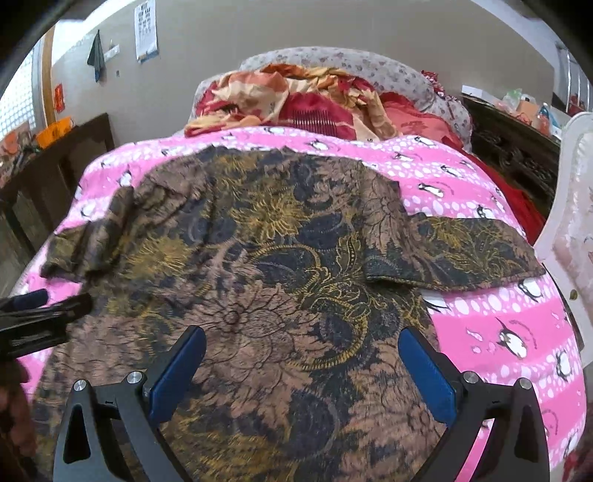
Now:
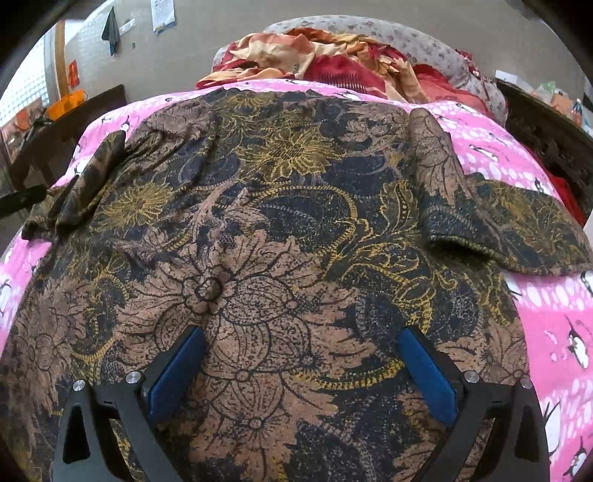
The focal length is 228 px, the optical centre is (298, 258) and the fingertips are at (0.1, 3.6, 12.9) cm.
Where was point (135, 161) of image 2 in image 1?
[147, 215]
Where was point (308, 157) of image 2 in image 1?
[285, 221]
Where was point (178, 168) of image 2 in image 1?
[187, 226]
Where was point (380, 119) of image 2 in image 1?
[340, 178]
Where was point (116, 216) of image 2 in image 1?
[141, 265]
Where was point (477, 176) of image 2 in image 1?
[420, 215]
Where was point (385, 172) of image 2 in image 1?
[341, 227]
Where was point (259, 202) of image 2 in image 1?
[255, 260]
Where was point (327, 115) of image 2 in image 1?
[298, 177]
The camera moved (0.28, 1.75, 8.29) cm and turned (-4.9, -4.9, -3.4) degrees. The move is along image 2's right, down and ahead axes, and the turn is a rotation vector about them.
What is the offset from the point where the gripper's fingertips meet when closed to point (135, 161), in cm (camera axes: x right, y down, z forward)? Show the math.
Same point in image 1: (147, 215)
Lens distortion: too large to triangulate
Estimated depth ≈ 20.4 cm
Right of the camera ≈ -19.6 cm
Down from the camera ≈ -11.7 cm
From the fingertips = (right, down, depth) - fingertips = (-19.6, -11.7, 20.4) - (0.1, 3.6, 12.9) = (-19.7, -15.3, 7.5) cm
Is that point where the fingertips would close? no
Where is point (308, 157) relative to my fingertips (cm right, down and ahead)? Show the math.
Same point in image 1: (285, 221)
Lens distortion: too large to triangulate
Estimated depth ≈ 17.7 cm
Right of the camera ≈ 0.8 cm
Down from the camera ≈ -8.4 cm
From the fingertips = (right, down, depth) - fingertips = (0.8, -8.4, 17.7) - (0.1, 3.6, 12.9) = (0.7, -12.0, 4.8) cm
Is that point where the fingertips would close? no
